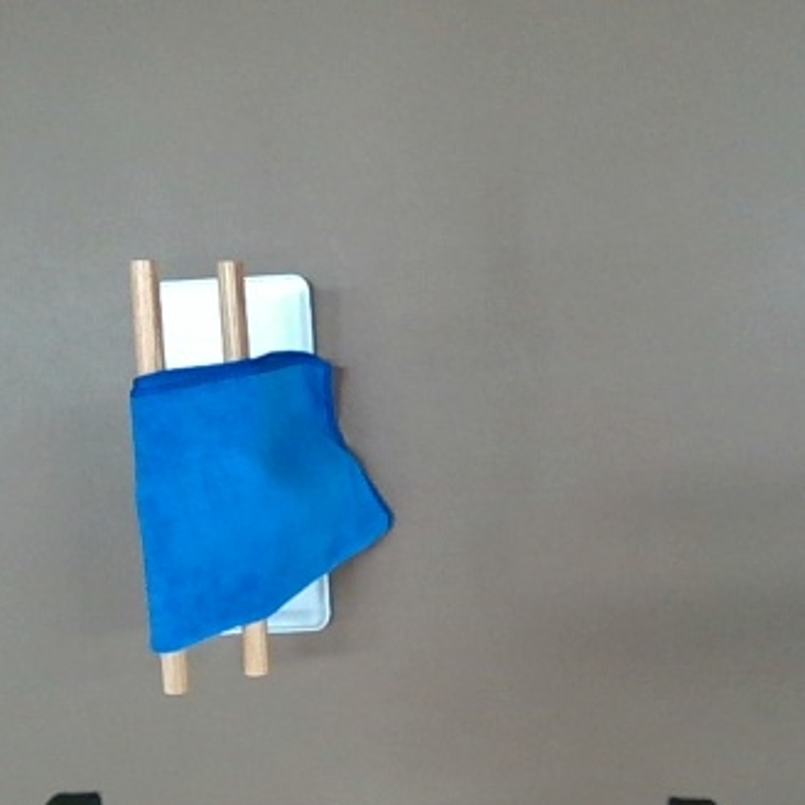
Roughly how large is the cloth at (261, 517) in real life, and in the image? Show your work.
True size ≈ 14.6 cm
Opposite edges: (237, 361), (275, 608)
Size in the image = √((275 - 237)² + (608 - 361)²) = 250 px
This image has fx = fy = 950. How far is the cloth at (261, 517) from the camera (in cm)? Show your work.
Distance from the camera = focal length · true size / size in the image = 950 · 14.6 / 250 = 55.5 cm
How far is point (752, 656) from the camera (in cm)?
65.6
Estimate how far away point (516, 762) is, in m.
0.665
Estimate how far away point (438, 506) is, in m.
0.649
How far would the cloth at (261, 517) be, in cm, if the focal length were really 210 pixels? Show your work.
Distance from the camera = focal length · true size / size in the image = 210 · 14.6 / 250 = 12.3 cm
